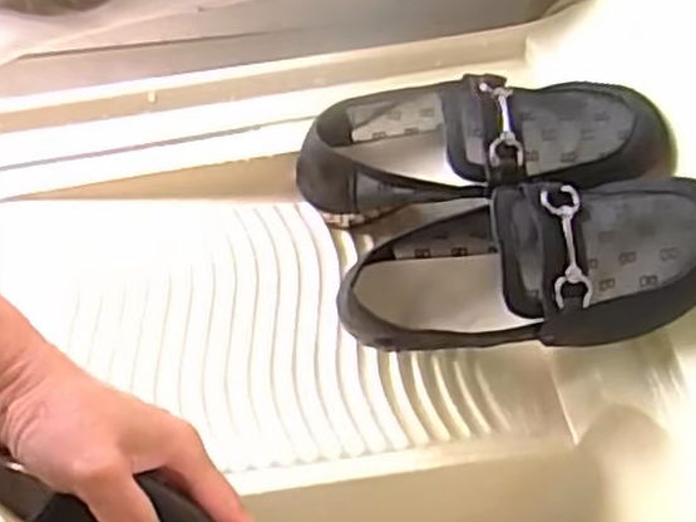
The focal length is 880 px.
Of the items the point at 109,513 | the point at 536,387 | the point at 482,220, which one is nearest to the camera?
the point at 109,513

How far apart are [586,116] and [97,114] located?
0.33 metres

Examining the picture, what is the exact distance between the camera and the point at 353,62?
0.64 meters

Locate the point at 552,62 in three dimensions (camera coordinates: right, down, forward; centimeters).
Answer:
(14.7, -14.3, 63.8)

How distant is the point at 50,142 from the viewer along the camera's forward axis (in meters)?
0.60

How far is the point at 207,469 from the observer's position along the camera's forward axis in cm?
41.1

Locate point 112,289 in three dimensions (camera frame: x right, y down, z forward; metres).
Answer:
(-0.148, 0.018, 0.549)

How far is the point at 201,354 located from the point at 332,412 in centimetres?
9.0

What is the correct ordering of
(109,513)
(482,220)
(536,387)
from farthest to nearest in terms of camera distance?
1. (536,387)
2. (482,220)
3. (109,513)

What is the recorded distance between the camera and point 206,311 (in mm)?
566

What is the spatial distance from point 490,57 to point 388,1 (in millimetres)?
101

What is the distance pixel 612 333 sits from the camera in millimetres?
519

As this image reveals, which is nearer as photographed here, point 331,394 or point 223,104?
point 331,394

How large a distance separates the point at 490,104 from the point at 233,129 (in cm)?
18.3

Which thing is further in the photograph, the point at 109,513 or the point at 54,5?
the point at 54,5

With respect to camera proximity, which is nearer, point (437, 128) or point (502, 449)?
point (502, 449)

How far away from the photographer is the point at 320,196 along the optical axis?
58.2 cm

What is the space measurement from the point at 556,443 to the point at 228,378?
0.703 ft

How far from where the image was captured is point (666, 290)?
1.658 ft

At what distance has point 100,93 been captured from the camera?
61.2cm

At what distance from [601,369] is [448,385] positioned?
0.315 feet

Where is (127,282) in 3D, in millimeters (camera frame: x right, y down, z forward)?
(-140, 14, 555)

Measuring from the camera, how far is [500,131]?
53.9cm
